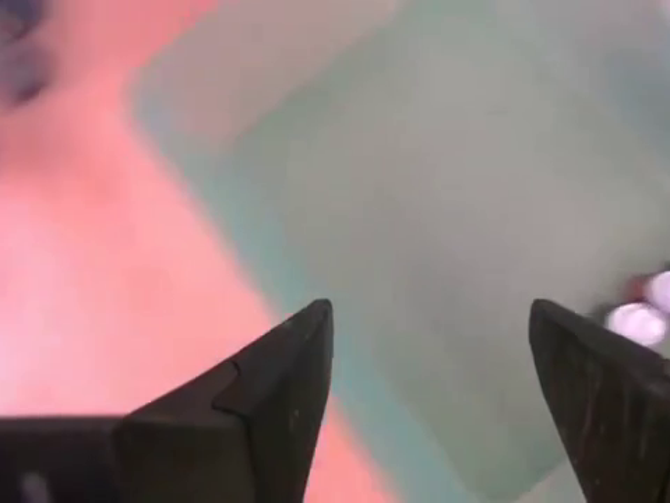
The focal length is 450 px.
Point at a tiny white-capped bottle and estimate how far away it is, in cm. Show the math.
Pixel: (637, 320)
Opposite edges: (613, 310), (665, 334)
Span in the image = √((665 − 613)² + (334 − 310)²) = 57 px
Real span ≈ 2.2 cm
Depth = focal length × real span ÷ span in the image = 450 × 2.2 ÷ 57 = 17.4 cm
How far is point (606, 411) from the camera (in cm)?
7.2
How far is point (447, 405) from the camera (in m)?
0.217
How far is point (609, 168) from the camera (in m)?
0.222
